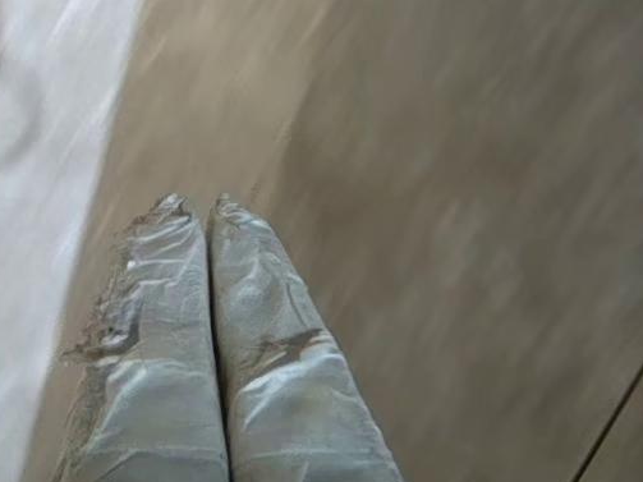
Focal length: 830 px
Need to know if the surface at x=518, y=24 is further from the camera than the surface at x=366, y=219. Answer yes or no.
no

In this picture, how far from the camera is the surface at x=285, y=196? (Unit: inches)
16.5 inches

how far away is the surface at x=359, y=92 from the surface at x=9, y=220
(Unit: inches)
12.4 inches

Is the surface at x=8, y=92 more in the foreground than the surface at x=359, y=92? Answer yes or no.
no

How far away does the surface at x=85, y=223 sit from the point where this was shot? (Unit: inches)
24.0 inches

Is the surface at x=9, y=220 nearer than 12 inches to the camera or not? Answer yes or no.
no

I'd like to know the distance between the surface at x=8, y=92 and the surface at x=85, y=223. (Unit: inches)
4.7 inches

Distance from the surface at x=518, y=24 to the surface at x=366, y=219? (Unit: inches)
3.9 inches

